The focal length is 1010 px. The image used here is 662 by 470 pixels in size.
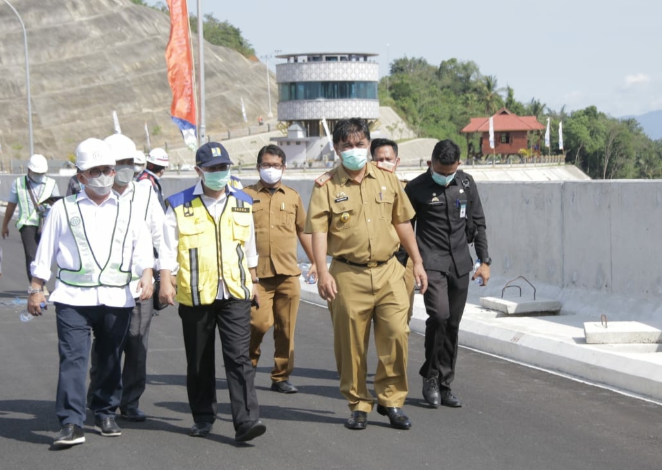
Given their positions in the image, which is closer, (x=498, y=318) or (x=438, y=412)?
(x=438, y=412)

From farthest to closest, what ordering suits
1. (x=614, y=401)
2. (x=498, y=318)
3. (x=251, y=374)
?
(x=498, y=318) → (x=614, y=401) → (x=251, y=374)

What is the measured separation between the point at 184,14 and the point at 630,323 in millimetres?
15293

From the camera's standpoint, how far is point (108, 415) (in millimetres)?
7094

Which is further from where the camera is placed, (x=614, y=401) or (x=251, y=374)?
(x=614, y=401)

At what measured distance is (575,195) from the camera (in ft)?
40.4

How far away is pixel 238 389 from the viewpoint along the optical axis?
22.1 feet

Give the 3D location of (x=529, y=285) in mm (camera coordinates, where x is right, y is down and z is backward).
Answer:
(2577, 661, -13156)

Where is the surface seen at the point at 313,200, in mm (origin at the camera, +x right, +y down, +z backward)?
(-124, -243, -7219)

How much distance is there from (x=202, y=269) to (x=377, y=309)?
132cm

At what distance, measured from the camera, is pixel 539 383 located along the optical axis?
8.72 m

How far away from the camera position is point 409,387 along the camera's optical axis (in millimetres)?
8648

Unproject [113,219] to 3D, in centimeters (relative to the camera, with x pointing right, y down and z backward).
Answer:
(-148, -11, -690)

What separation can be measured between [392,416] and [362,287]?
3.11 ft

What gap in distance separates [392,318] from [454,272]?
1033mm

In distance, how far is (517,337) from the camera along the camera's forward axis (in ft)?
33.3

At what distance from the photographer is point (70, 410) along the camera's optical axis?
6.67 meters

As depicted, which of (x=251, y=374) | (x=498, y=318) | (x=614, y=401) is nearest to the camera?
(x=251, y=374)

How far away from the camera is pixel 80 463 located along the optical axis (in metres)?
6.37

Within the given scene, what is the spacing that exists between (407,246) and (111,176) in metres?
2.17

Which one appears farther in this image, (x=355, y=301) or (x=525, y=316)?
(x=525, y=316)

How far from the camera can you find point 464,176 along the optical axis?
8352 millimetres

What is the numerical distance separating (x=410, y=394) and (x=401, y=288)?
1433 millimetres
